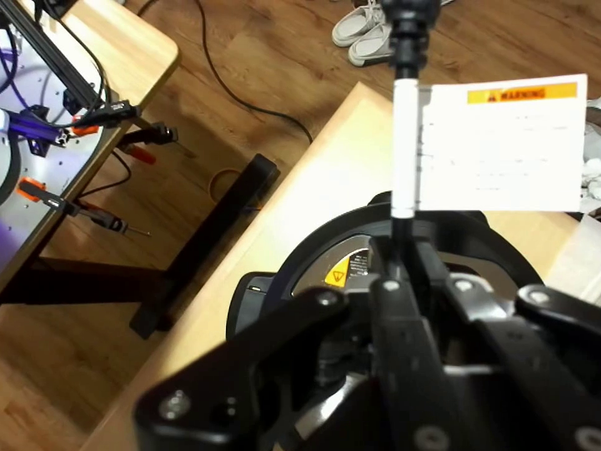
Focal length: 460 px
[INFO] range to pixel x=249, y=118: 5.1 feet
[INFO] d(pixel x=241, y=111, pixel x=35, y=340): 3.4 feet
[INFO] depth of pixel x=313, y=123: 4.9 feet
[INFO] camera-to-pixel x=25, y=131 distance: 2.3 feet
